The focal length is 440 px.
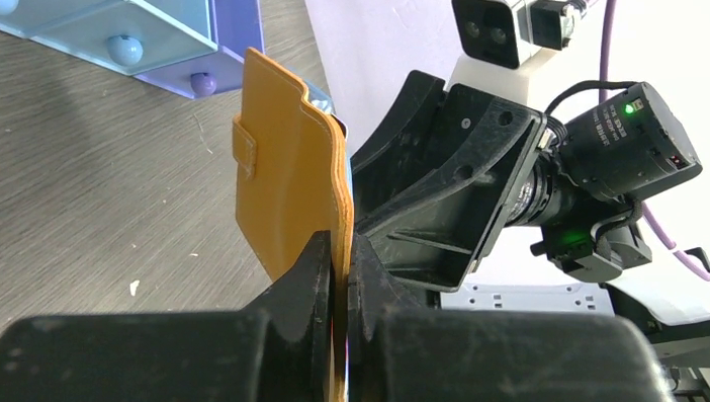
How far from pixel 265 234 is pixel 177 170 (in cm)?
19.0

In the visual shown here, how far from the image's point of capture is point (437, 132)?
0.25m

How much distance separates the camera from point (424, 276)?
22.9 centimetres

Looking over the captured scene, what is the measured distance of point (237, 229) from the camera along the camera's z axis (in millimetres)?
412

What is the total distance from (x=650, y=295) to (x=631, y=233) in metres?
0.12

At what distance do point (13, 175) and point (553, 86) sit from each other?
697mm

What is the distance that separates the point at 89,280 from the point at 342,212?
0.21 m

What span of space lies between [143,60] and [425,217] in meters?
0.21

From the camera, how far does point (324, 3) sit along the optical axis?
0.69 m

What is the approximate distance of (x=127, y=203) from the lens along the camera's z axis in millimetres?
290

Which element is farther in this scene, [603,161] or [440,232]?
[603,161]

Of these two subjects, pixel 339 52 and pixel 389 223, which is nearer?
pixel 389 223

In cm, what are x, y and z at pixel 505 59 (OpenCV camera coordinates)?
(8.0, -7.6, 23.1)

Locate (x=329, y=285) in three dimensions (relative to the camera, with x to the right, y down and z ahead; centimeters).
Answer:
(-0.6, 1.9, 9.8)

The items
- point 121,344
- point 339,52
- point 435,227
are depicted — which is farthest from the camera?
point 339,52

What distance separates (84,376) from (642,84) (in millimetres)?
295

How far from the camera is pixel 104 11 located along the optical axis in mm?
218

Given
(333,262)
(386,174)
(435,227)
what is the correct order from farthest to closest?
(386,174) → (435,227) → (333,262)

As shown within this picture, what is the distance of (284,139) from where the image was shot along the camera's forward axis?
16.5 cm

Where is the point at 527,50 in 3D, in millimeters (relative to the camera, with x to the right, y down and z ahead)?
(89, -78, 225)

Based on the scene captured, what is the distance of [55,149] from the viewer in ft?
0.80

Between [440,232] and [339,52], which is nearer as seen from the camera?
[440,232]

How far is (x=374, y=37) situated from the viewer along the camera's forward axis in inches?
27.42
